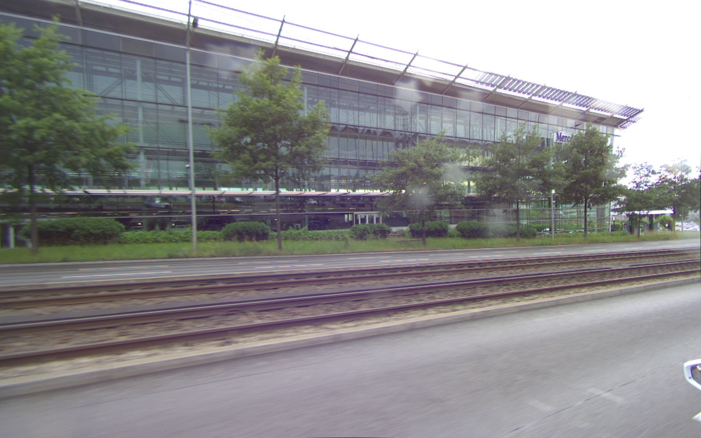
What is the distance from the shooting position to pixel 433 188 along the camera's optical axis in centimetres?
2614

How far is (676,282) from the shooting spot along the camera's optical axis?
9350mm

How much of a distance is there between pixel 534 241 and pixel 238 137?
92.6 ft

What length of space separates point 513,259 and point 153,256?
57.0 ft

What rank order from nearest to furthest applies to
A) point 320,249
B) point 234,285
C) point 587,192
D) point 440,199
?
1. point 234,285
2. point 320,249
3. point 440,199
4. point 587,192

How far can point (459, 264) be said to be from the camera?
14.1 m

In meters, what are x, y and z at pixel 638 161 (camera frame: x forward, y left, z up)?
(46.57, -37.02, 7.48)

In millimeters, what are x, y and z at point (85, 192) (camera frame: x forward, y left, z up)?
(28892, 21512, 2230)

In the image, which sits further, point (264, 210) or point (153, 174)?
point (264, 210)

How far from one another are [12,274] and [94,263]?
13.9 ft

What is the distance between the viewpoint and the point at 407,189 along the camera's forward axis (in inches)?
1015

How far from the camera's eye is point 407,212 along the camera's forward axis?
28.6 metres

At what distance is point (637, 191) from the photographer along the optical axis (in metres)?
45.0

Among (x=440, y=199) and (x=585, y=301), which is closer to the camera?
(x=585, y=301)

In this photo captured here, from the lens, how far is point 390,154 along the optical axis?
29137 millimetres

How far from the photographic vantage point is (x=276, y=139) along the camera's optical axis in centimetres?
2090

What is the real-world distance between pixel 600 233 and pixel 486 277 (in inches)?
1754

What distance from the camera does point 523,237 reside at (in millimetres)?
36628

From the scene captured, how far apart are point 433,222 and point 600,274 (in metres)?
25.3

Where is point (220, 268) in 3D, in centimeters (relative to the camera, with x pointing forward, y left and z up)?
(1265, 468, -159)

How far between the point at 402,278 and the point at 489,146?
28.9 m

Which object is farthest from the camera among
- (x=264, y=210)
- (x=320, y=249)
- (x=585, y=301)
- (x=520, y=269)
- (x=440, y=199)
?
(x=264, y=210)
